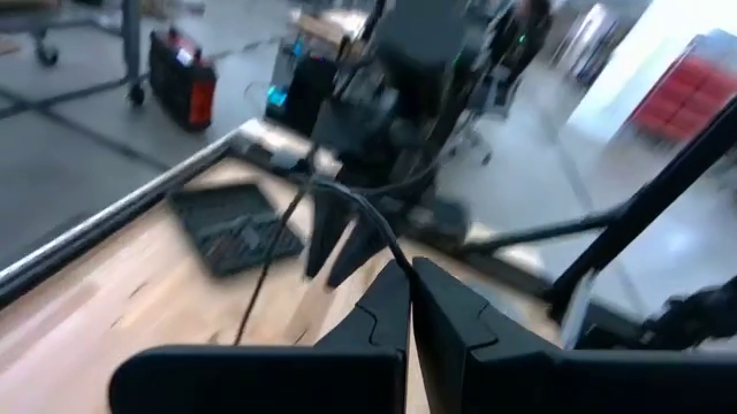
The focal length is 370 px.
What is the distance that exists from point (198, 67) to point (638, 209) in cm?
206.7

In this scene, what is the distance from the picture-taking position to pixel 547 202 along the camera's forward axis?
3191mm

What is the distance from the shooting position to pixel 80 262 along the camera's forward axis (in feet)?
1.54

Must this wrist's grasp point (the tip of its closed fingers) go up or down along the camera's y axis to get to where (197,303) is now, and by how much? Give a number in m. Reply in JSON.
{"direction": "down", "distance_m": 0.103}

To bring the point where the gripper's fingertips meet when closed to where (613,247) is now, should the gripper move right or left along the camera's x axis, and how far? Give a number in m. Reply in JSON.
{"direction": "right", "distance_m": 0.424}

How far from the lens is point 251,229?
59.4 cm

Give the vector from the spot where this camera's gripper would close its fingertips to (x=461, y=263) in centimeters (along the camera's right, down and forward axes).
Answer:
(17.3, 9.0, 64.7)

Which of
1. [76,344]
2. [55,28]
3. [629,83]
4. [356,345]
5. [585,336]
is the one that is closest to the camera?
[356,345]

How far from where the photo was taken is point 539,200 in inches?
125.16

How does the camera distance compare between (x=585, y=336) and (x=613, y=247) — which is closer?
(x=613, y=247)

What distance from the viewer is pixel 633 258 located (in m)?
2.93

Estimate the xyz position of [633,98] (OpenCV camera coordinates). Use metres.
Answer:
(3.254, -1.385, 4.567)

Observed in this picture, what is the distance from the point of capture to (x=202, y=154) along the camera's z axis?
713 millimetres

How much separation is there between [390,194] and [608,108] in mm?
5534

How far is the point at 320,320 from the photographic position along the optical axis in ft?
1.75

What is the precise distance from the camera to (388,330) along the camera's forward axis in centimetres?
6.4

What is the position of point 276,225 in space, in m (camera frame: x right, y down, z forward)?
(-0.156, 0.026, 0.622)

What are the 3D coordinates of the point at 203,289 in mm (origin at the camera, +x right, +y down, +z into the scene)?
(-228, 108, 505)

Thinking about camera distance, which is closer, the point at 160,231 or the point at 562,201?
the point at 160,231

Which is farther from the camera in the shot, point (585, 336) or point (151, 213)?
point (585, 336)

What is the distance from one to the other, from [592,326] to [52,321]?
877mm

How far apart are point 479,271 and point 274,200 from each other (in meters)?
0.43

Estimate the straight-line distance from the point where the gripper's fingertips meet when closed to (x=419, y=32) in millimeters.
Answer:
206

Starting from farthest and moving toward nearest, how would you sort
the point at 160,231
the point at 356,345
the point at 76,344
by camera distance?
the point at 160,231, the point at 76,344, the point at 356,345

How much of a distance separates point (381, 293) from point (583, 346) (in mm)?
865

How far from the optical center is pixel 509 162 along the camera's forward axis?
362.2cm

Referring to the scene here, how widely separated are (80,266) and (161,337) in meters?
0.15
